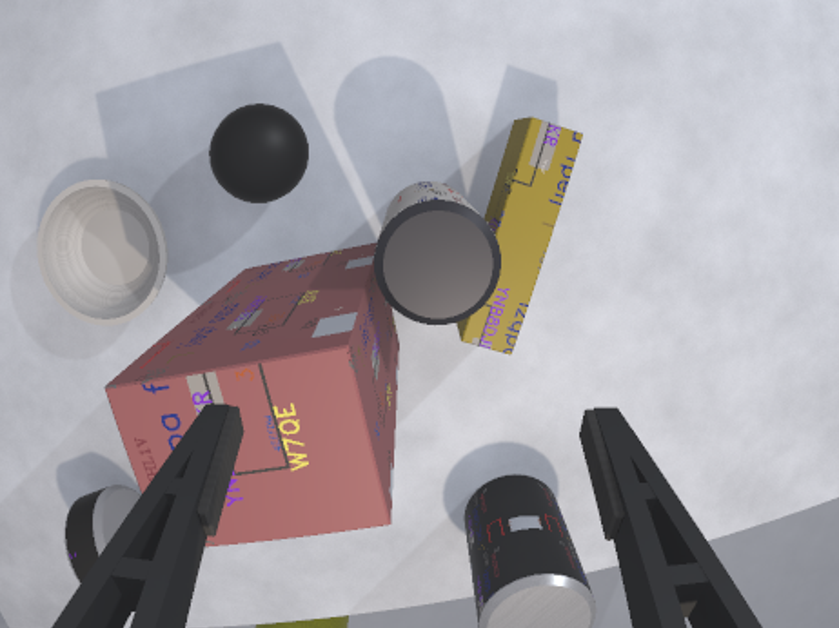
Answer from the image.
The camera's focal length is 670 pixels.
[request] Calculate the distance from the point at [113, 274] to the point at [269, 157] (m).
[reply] 0.150
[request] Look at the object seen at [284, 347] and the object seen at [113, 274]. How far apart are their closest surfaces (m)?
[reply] 0.044
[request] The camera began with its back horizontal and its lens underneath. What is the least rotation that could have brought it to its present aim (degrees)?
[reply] 15
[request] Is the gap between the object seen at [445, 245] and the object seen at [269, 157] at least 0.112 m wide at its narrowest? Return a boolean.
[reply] false
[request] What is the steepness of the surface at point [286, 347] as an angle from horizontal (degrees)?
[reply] 89
